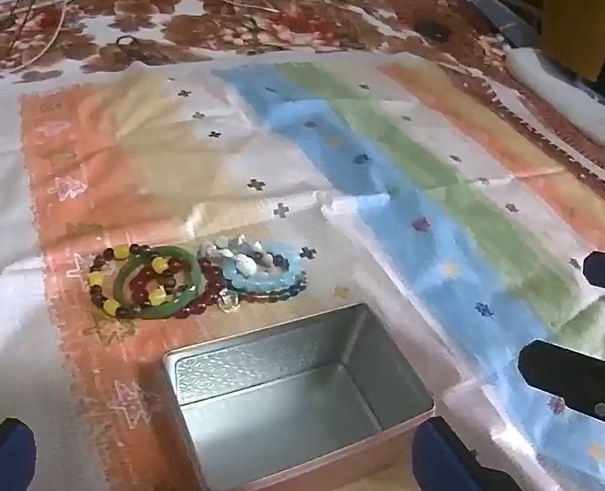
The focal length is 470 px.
less depth (the open rectangular metal tin @ (296,401) vs point (471,185)) ... the open rectangular metal tin @ (296,401)
point (528,16) → the open rectangular metal tin @ (296,401) length ... 1363 millimeters
point (527,66) depth ... 1020 millimeters
camera range to point (528,16) ... 1157 millimeters
measured depth of point (62,234) ... 390 millimeters
